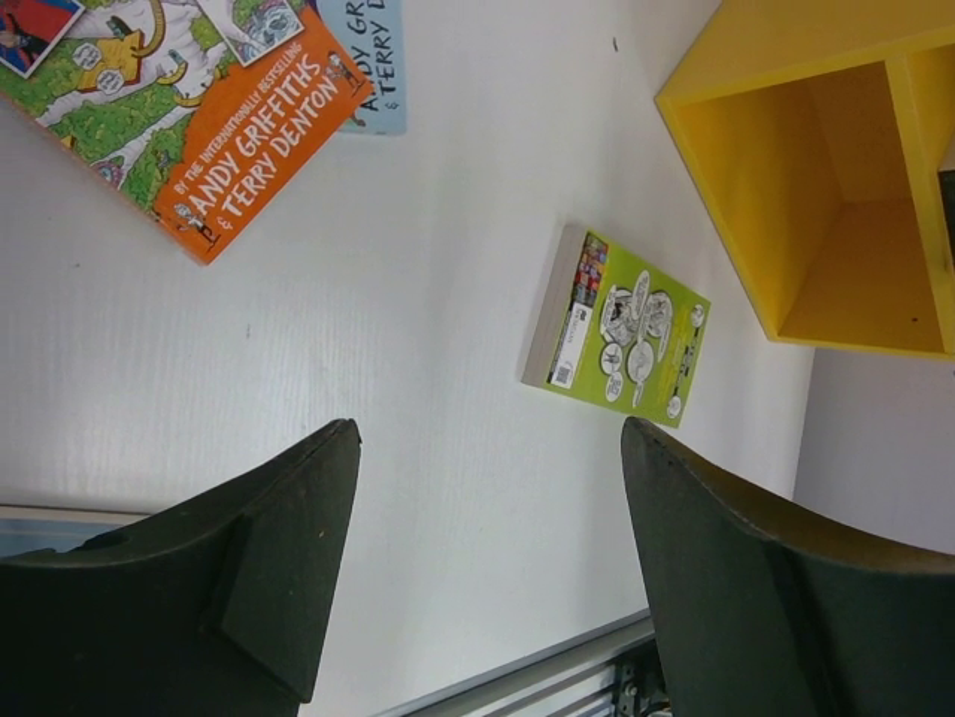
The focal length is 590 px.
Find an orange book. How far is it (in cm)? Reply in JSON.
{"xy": [194, 103], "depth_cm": 26.0}
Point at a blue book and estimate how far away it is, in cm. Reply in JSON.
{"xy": [366, 26], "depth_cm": 32.9}
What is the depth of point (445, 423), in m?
0.42
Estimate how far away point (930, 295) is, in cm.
60.7
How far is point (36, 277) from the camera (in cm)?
26.7
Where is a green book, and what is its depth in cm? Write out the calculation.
Position in the image: (618, 336)
Endpoints: (599, 404), (642, 261)
Size in pixels = √((642 - 599)² + (404 - 261)²) = 149 px
Real size ≈ 12.7 cm
Distance from the camera = focal length · real size / size in pixels = 590 · 12.7 / 149 = 50.3 cm
